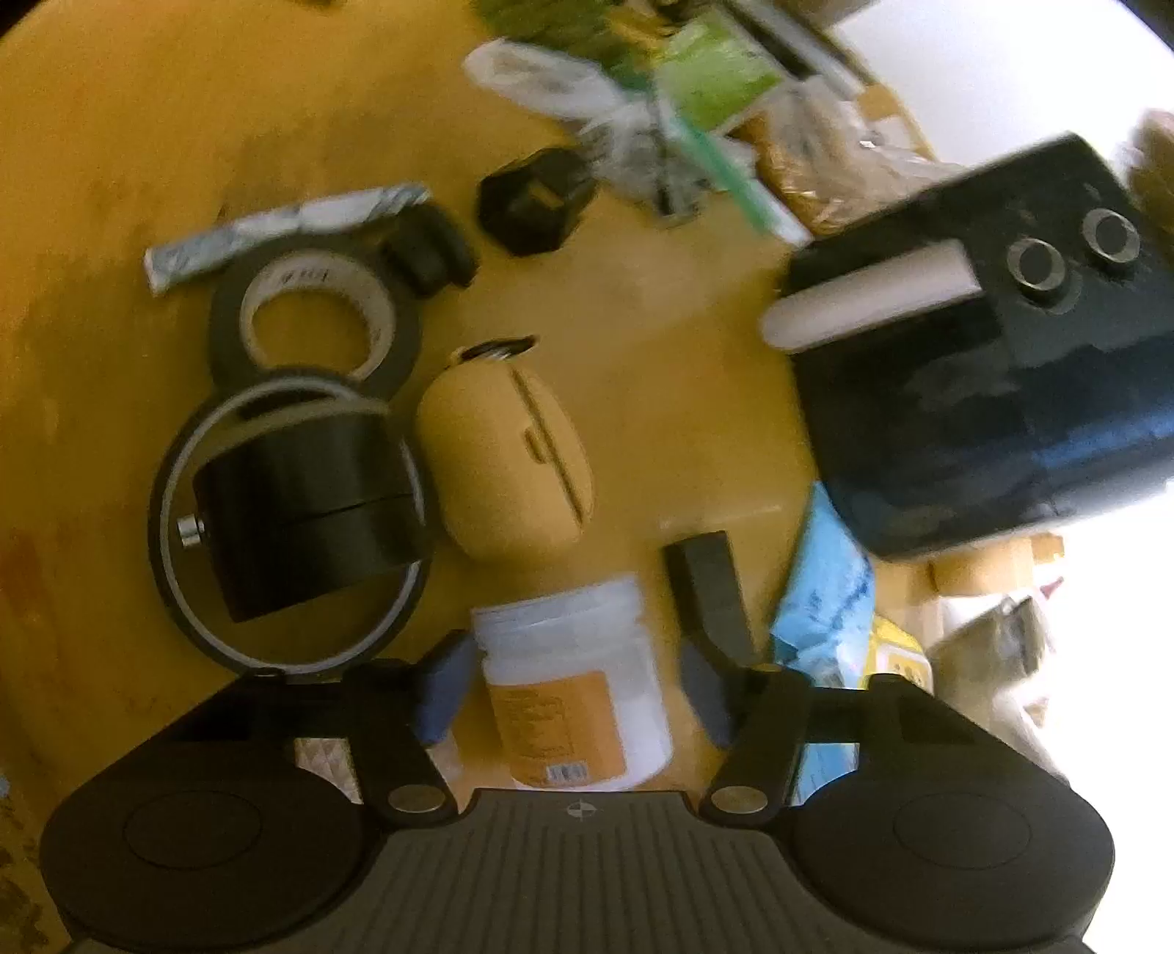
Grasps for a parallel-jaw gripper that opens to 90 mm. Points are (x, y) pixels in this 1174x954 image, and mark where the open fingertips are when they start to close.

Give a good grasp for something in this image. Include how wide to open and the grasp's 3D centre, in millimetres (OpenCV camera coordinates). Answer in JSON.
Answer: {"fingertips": [[475, 167], [580, 255]], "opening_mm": 66, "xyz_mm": [-24, -138, 227]}

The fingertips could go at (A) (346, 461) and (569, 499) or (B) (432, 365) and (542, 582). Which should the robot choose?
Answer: B

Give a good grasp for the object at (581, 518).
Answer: [[442, 357], [543, 589]]

